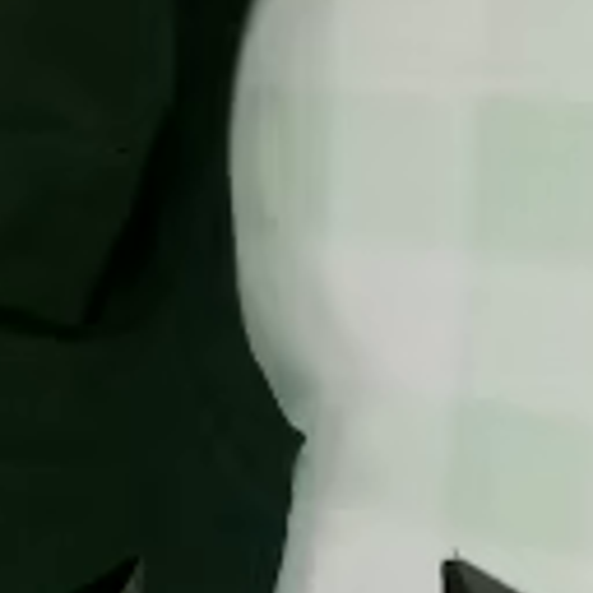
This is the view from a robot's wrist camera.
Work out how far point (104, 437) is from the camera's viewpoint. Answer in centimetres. 34.4
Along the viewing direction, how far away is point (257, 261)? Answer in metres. 0.314
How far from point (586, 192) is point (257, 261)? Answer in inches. 3.7
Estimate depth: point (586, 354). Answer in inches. 11.1
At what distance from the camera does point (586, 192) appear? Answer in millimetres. 278
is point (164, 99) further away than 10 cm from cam yes
